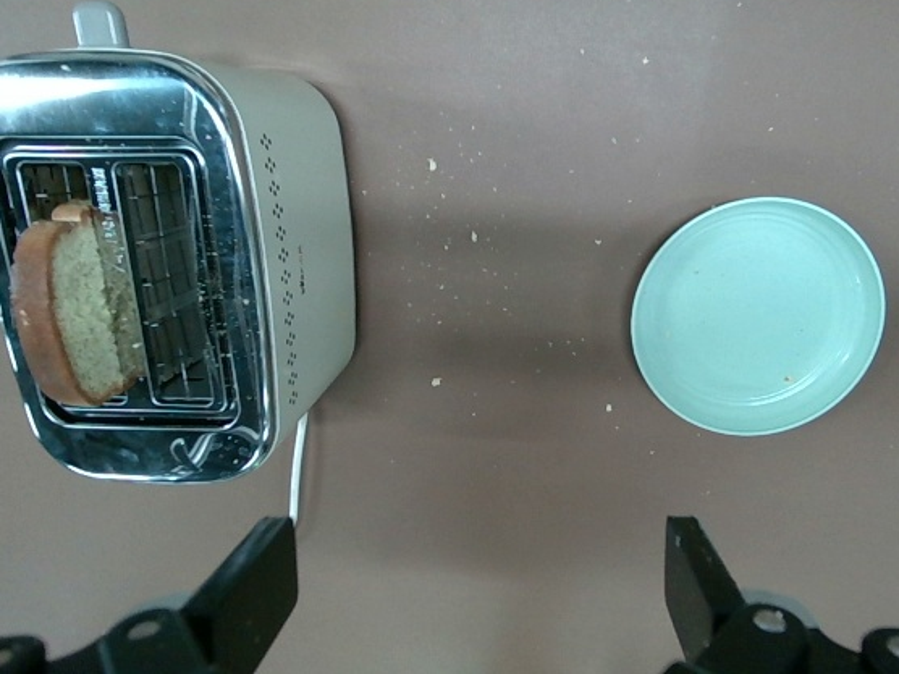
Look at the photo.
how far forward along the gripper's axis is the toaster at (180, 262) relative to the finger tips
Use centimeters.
In the pointing direction, the distance still to close between the jaws and the toaster at (180, 262) is 21.6 cm.
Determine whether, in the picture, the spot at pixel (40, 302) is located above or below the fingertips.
In the picture, the spot at pixel (40, 302) is above the fingertips.
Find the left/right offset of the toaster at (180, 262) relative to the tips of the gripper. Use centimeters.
The left/right gap between the gripper fingers and the toaster at (180, 262) measures 19.6 cm to the left.
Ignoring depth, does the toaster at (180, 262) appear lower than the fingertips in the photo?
No.
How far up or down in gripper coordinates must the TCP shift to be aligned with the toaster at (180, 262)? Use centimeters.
The gripper's vertical error to the toaster at (180, 262), expressed in its own frame, is 6.2 cm up.
